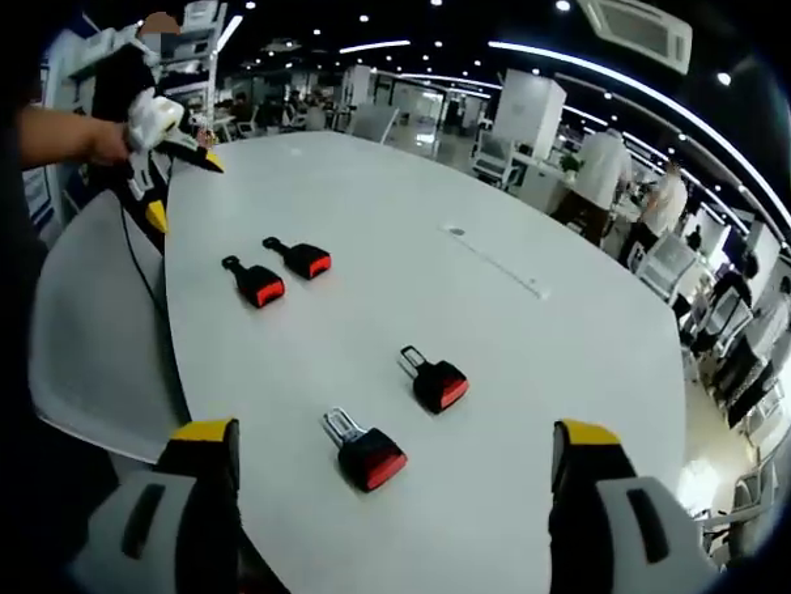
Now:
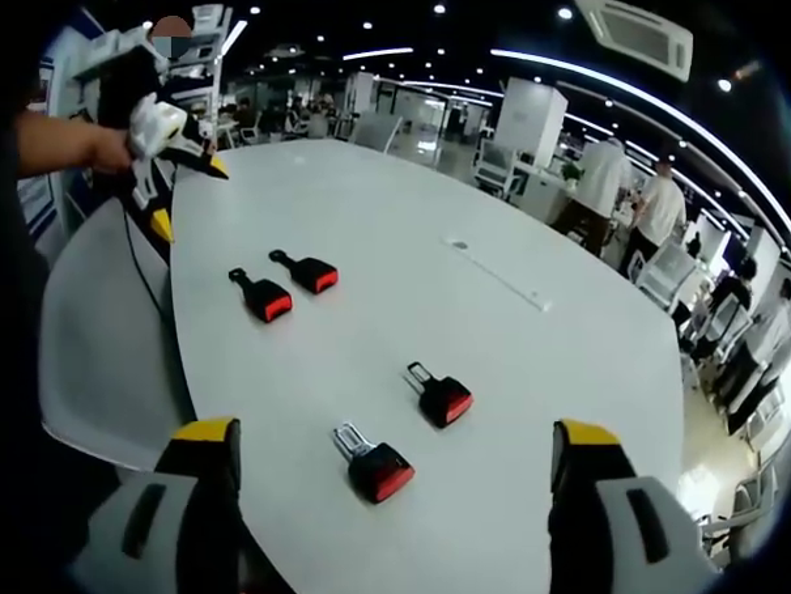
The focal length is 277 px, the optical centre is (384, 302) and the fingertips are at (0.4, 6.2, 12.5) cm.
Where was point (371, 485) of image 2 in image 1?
[362, 472]
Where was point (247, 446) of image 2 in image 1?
[244, 446]
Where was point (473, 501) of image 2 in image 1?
[469, 489]
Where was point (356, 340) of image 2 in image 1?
[349, 325]
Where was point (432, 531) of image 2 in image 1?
[425, 520]
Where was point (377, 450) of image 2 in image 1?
[368, 436]
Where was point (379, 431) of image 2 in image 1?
[370, 416]
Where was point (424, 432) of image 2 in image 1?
[418, 417]
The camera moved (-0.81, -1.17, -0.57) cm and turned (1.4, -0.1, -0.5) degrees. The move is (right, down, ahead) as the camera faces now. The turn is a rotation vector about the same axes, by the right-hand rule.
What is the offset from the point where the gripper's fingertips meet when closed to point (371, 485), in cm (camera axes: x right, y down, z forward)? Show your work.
In image 1: (362, 472)
Lens distortion: too large to triangulate
Depth ≈ 20.1 cm
Right of the camera ≈ -1.2 cm
Down from the camera ≈ 15.7 cm
Offset = (right, down, depth) - fingertips = (-1.2, 15.7, 20.1) - (0.4, 6.2, 12.5) = (-1.6, 9.5, 7.6) cm
Between the fingers? no
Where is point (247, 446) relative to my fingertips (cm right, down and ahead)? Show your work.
In image 1: (244, 446)
Lens distortion: too large to triangulate
Depth ≈ 22.7 cm
Right of the camera ≈ -13.8 cm
Down from the camera ≈ 14.6 cm
Offset = (right, down, depth) - fingertips = (-13.8, 14.6, 22.7) - (0.4, 6.2, 12.5) = (-14.2, 8.4, 10.2) cm
Between the fingers? no
